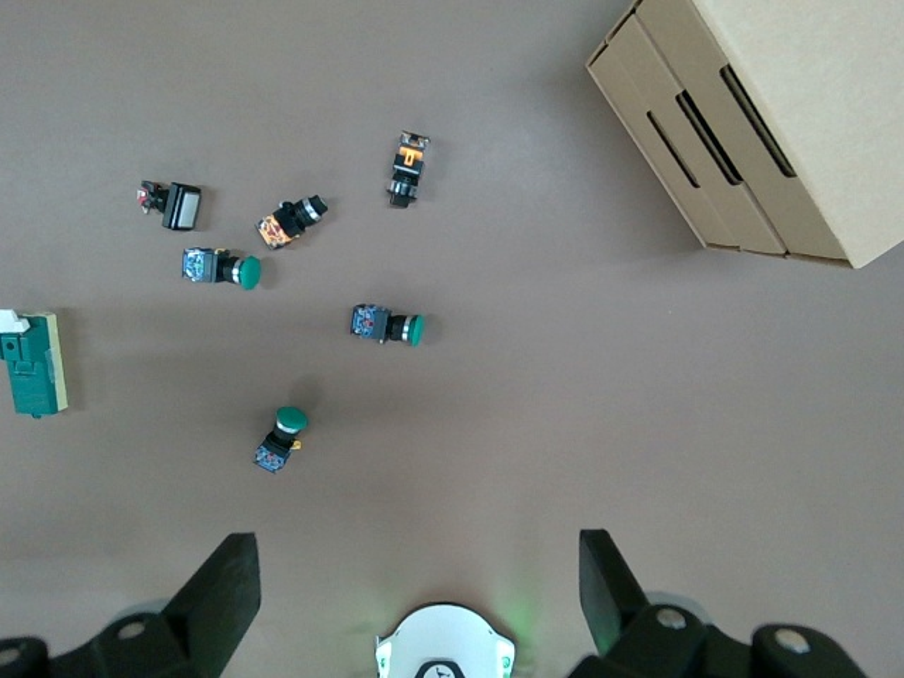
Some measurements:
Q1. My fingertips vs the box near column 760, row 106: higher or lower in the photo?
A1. lower

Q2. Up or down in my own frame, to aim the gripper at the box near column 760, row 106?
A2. up

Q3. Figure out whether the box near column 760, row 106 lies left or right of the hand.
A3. right

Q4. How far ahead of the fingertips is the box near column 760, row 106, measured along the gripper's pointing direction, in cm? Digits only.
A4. 21.2

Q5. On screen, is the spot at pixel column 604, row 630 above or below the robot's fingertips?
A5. below

